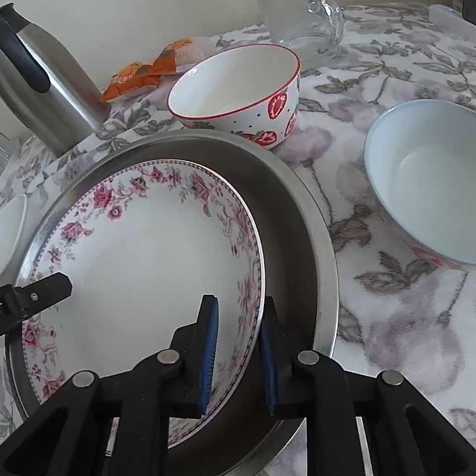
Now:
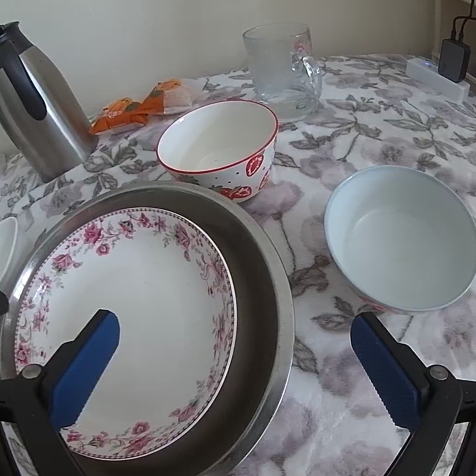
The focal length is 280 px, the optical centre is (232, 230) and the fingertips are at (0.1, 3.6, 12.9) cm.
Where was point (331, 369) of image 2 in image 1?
[379, 338]
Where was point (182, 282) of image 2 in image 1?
[203, 242]
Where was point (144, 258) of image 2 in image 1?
[160, 218]
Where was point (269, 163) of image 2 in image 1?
[294, 106]
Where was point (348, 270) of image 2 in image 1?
[398, 215]
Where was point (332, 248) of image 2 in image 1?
[377, 190]
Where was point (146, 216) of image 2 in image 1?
[158, 170]
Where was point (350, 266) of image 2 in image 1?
[399, 210]
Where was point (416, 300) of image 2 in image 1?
[475, 251]
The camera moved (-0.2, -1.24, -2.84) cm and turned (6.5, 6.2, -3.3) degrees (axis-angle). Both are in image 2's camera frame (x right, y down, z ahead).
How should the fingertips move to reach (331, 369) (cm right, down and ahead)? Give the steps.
In image 1: (379, 338)
Lens distortion: too large to triangulate
Estimated depth ~ 16.1 cm
Right of the camera ~ 6.6 cm
Down from the camera ~ 9.2 cm
From the fingertips = (right, down, depth) - fingertips = (6.6, 9.2, 16.1) - (0.1, 3.6, 12.9) = (6.5, 5.6, 3.2) cm
Between the fingers? no
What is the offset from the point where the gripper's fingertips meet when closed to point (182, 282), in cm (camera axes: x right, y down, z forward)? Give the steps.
In image 1: (203, 242)
Lens distortion: small
Without the rotation = (203, 242) rotated by (-6.5, -6.2, 3.3) degrees = (170, 272)
Disparity in x = 170 - 182 = -12 px
Pixels from centre = 170 - 232 = -62 px
Depth = (focal length * move right - pixels from centre * move ahead) / disparity = (280 * (-0.2) - (-62) * (-2.84)) / (-12) = (-56 - 176.08) / (-12) = -232.08 / (-12) = 19.3 cm
Right of the camera = (x - centre x) * depth / focal length = (182 - 232) * 19.3 / 280 = -3.4 cm
Down from the camera = (y - centre y) * depth / focal length = (282 - 230) * 19.3 / 280 = 3.6 cm
From the fingertips = (right, down, depth) - fingertips = (-3.4, 3.6, 19.3) - (0.1, 3.6, 12.9) = (-3.5, 0.0, 6.4) cm
Between the fingers? no
